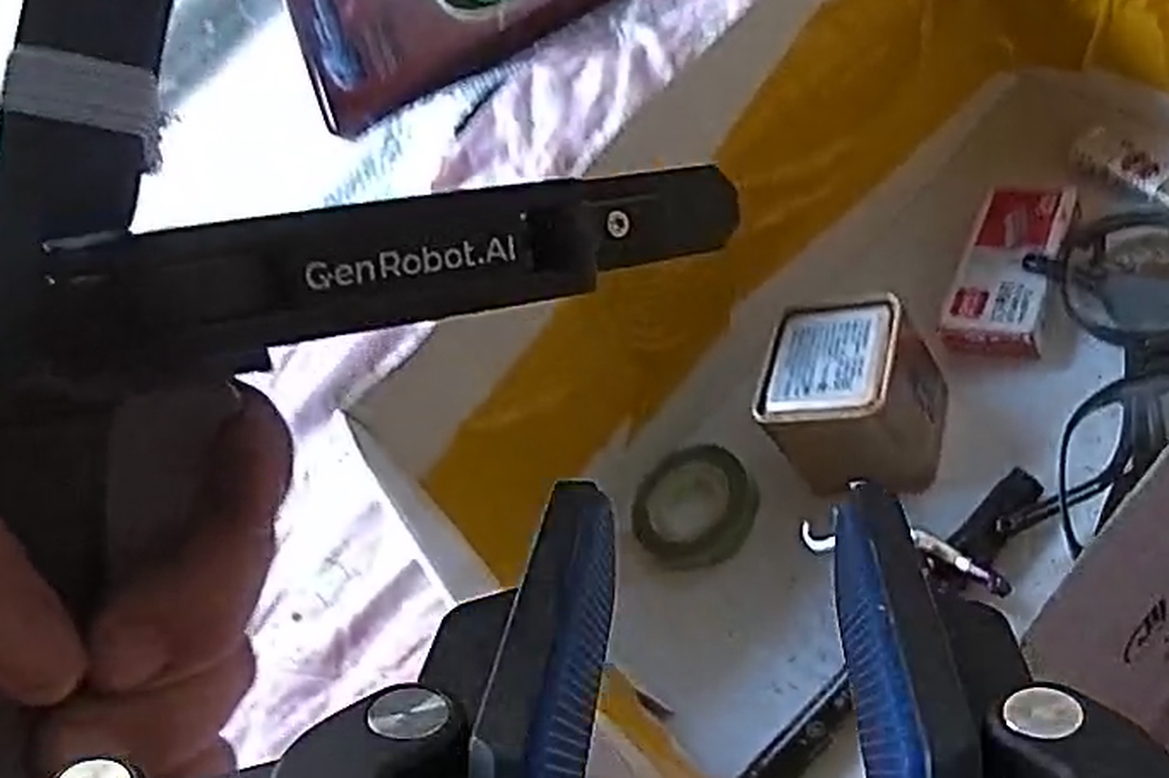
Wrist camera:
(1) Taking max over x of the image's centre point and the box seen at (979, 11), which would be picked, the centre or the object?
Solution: The object
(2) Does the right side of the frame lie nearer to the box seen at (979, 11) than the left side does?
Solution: Yes
